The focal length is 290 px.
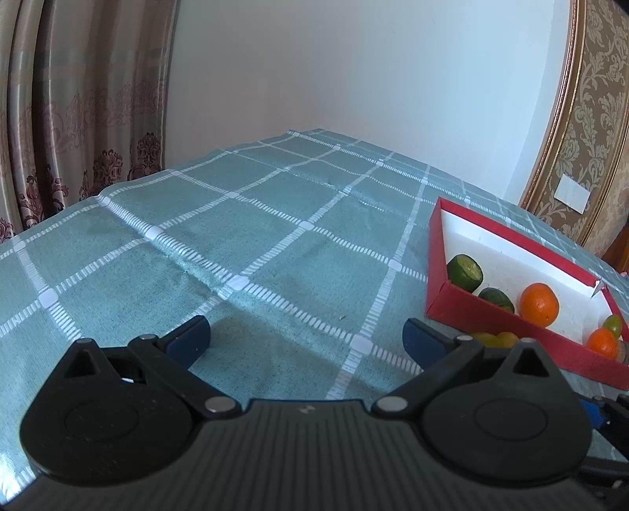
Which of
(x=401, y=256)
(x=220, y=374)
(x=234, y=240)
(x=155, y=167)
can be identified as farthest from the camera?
(x=155, y=167)

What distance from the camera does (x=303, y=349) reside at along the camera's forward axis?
6.38 inches

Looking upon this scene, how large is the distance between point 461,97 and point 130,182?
0.88m

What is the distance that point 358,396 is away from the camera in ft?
0.46

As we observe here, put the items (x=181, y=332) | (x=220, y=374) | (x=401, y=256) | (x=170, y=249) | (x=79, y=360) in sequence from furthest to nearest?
(x=401, y=256) > (x=170, y=249) > (x=220, y=374) > (x=181, y=332) > (x=79, y=360)

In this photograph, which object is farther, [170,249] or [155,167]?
[155,167]

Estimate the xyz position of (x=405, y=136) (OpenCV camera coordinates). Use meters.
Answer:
(0.302, -0.344, 0.809)

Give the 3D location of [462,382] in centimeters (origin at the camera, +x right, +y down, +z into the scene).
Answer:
(5.0, 4.3, 7.7)

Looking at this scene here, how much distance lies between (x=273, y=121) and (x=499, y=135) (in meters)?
0.73

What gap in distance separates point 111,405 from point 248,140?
0.94 m

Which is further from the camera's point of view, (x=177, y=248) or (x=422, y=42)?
(x=422, y=42)

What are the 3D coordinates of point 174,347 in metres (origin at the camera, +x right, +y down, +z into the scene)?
(-0.052, 0.039, 0.103)

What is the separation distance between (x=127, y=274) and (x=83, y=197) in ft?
1.96

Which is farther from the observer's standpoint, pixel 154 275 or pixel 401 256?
pixel 401 256

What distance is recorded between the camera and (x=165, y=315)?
15.7cm

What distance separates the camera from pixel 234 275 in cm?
20.1

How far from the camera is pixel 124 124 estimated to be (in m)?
0.72

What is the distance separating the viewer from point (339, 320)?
18.8 centimetres

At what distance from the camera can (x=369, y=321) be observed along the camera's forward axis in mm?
192

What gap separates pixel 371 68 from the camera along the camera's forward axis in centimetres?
72.2

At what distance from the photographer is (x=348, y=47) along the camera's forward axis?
70.0 cm

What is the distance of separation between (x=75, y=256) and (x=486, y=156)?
101.5cm

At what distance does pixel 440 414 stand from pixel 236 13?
1018 millimetres
